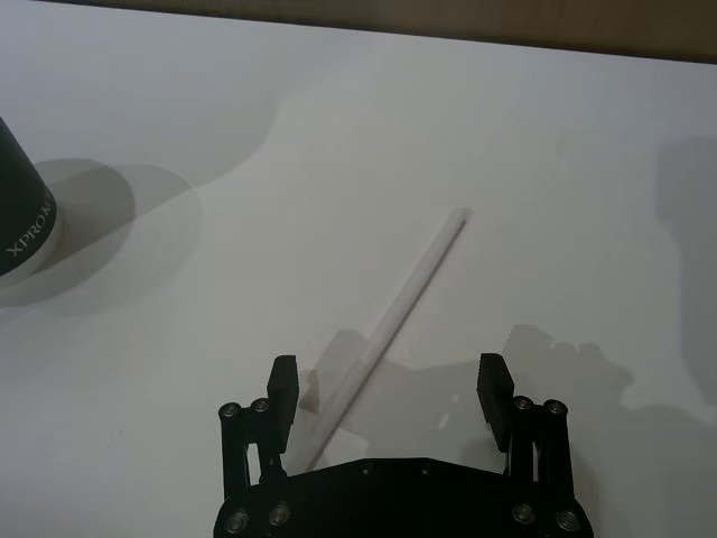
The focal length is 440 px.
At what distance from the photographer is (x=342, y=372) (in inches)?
7.54

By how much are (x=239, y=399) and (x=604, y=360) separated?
0.161 meters

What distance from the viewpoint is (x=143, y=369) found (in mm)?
190

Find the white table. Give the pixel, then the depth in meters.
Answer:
[559, 145], 0.269 meters

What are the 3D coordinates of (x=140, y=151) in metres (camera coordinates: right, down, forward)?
(-0.130, -0.069, 0.258)

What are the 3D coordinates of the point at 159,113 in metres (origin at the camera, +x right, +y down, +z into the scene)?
(-0.127, -0.098, 0.276)

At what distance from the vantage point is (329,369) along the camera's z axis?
0.192 m

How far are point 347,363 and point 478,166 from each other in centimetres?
14.2

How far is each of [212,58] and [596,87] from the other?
265 millimetres

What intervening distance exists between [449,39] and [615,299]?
8.59 inches

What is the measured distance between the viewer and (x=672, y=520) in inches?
6.41

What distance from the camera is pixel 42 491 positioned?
16.5 centimetres

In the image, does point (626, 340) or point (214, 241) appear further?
point (214, 241)

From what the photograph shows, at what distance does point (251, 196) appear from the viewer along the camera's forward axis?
242 mm

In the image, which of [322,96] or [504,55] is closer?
[322,96]

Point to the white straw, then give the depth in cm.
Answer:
(394, 307), 20.8 cm

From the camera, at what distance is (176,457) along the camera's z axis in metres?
0.172

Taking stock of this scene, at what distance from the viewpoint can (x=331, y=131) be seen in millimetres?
270

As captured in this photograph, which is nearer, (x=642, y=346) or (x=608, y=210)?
(x=642, y=346)
